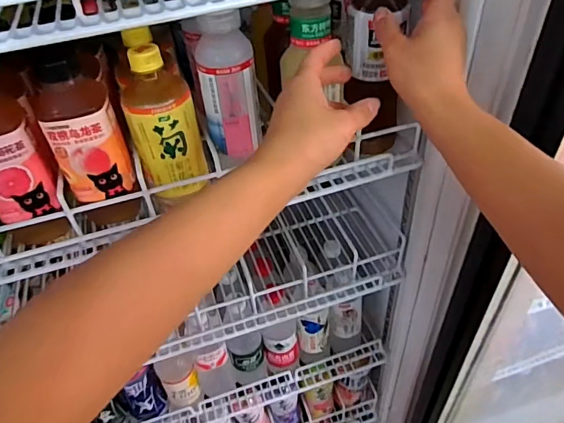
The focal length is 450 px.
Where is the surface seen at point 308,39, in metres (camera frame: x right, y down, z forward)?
(0.026, -0.170, 0.448)

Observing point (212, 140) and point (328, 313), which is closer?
point (212, 140)

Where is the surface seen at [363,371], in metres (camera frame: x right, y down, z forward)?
(0.169, 0.333, 0.940)

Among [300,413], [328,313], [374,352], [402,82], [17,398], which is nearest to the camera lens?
[17,398]

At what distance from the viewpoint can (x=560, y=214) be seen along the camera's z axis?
280mm

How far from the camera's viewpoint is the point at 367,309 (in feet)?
3.117

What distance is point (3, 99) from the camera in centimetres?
40.8

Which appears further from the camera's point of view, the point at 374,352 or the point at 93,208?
the point at 374,352

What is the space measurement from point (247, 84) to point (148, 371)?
21.32 inches

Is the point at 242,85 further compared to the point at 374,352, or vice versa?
the point at 374,352

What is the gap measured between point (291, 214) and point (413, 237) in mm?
232

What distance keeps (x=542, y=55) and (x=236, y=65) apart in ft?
0.850

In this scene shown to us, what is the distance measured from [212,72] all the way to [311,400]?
791 millimetres

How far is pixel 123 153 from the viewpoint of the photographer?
1.502 feet

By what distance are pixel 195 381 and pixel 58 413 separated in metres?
0.604

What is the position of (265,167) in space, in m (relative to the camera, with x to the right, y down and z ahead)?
(-0.011, -0.029, 0.297)

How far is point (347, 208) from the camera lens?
823 mm

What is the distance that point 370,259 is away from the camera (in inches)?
28.62

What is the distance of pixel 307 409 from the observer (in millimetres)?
997

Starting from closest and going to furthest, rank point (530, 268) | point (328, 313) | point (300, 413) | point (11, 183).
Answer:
point (530, 268), point (11, 183), point (328, 313), point (300, 413)

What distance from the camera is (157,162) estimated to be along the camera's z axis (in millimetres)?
466

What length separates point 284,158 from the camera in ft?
0.999

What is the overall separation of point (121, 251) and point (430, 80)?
0.256 m
